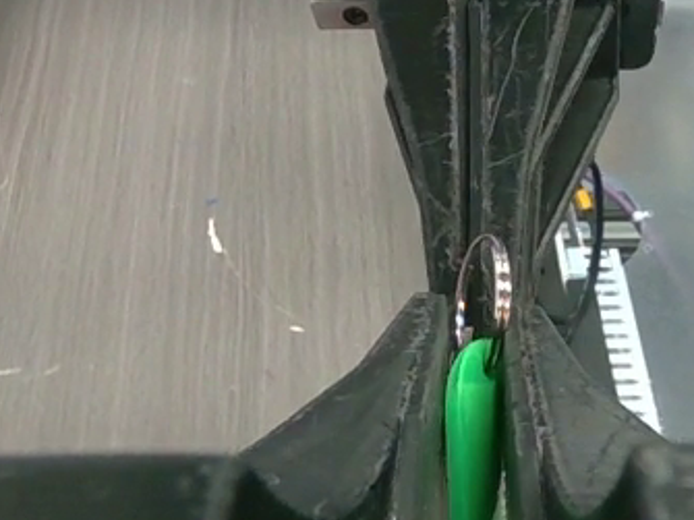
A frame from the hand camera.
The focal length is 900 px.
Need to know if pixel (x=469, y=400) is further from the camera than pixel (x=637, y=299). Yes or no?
No
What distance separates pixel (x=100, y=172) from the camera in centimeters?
64.6
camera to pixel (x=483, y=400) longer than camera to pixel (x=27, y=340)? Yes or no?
No
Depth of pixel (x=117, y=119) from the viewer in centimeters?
67.3
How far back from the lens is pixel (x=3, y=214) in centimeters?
62.6
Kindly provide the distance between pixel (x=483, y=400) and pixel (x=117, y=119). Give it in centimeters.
58.9
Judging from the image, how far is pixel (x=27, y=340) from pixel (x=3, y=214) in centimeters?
9.8
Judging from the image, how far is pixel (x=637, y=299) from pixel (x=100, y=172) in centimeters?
38.1
